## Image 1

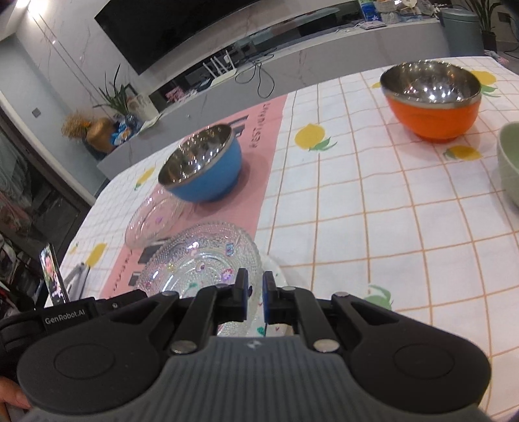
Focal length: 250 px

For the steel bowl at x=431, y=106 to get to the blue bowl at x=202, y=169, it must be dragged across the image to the left.
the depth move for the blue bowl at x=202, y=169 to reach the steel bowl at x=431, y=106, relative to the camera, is closer
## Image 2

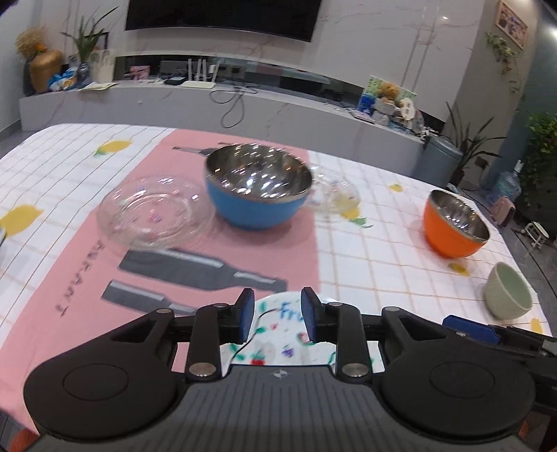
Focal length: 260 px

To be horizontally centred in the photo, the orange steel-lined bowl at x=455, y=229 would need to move left.
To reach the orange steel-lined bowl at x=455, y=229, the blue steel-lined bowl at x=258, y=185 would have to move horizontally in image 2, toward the right.
